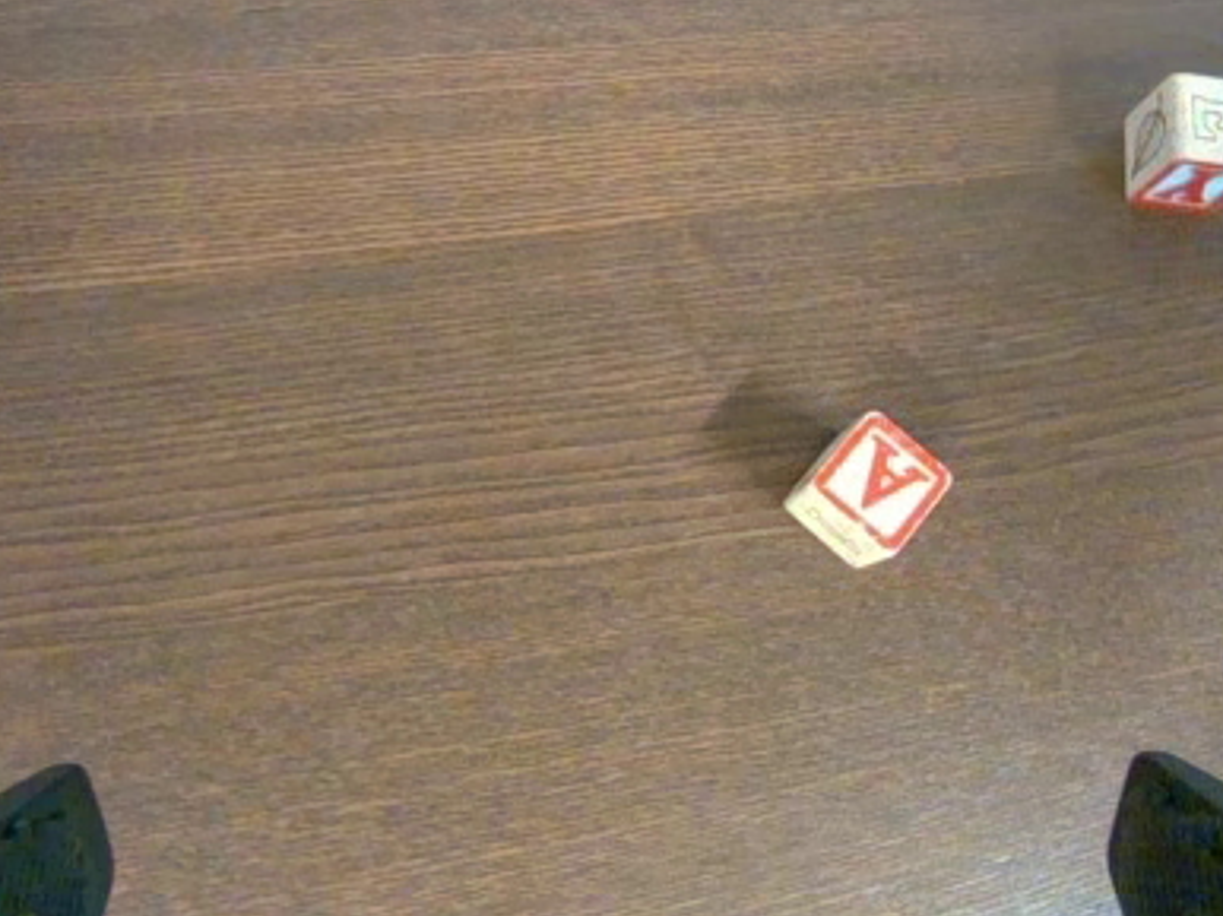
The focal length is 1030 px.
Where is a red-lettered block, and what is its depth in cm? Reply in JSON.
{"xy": [872, 486], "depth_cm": 28.0}
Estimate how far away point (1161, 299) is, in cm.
33.7
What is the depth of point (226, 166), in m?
0.319
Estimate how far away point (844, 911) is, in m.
0.283
